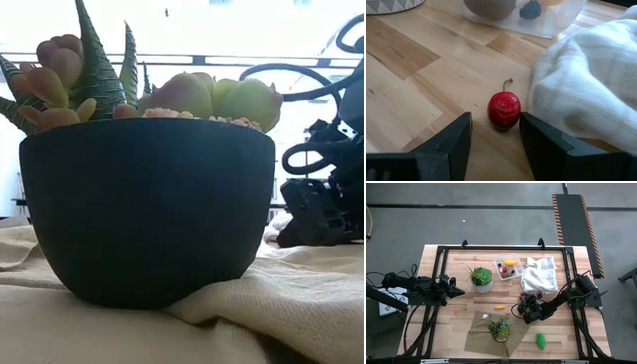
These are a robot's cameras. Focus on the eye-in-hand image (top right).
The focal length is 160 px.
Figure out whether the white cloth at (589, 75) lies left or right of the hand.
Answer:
Right
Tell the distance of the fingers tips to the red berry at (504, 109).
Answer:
12 millimetres
